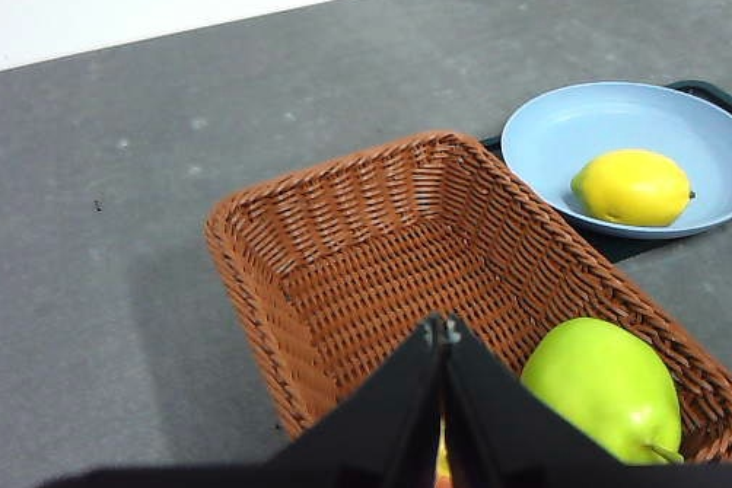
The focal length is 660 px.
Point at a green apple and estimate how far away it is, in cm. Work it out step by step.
Location: (604, 388)
Opposite edges: (545, 337), (680, 436)
Size in the image = √((680 − 545)² + (436 − 337)²) = 167 px
Real size ≈ 7.4 cm
Distance from the camera = focal length × real size ÷ size in the image = 660 × 7.4 ÷ 167 = 29.2 cm
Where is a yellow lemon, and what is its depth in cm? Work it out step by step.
Location: (633, 185)
Opposite edges: (572, 187), (690, 187)
Size in the image = 690 − 572 = 118 px
Real size ≈ 8.0 cm
Distance from the camera = focal length × real size ÷ size in the image = 660 × 8.0 ÷ 118 = 44.7 cm
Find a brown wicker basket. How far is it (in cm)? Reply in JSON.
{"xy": [359, 248], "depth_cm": 46.7}
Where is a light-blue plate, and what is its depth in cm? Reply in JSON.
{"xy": [707, 131], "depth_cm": 56.2}
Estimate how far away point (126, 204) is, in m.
0.525
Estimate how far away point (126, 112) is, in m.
0.627
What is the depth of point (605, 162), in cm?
46.7
